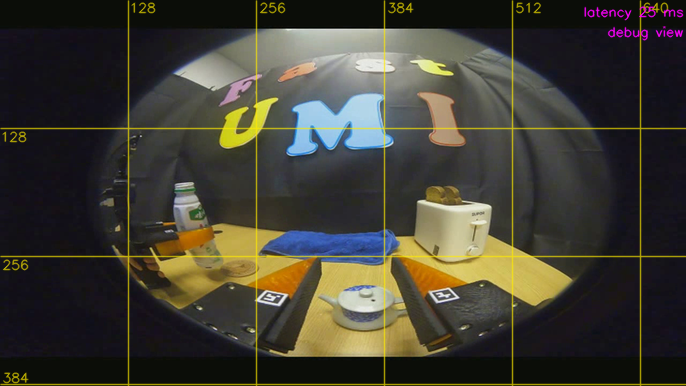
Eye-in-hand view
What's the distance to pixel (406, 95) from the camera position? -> roughly 45.9 centimeters
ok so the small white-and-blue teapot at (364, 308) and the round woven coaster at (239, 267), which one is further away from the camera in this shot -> the round woven coaster
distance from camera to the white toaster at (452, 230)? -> roughly 28.7 centimeters
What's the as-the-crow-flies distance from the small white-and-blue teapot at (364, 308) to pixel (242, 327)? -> roughly 13.1 centimeters
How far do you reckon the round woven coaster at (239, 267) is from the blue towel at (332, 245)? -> roughly 22.5 centimeters
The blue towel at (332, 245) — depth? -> roughly 40.9 centimeters
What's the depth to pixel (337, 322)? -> roughly 16.8 centimeters
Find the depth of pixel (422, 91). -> roughly 44.1 centimeters
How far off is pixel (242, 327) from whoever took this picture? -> roughly 4.8 centimeters
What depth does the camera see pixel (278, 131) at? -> roughly 58.7 centimeters
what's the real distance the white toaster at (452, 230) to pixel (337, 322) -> roughly 27.4 centimeters
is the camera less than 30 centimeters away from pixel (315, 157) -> nope
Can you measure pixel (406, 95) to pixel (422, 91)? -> roughly 7.4 centimeters
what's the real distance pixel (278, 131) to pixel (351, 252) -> roughly 55.5 centimeters
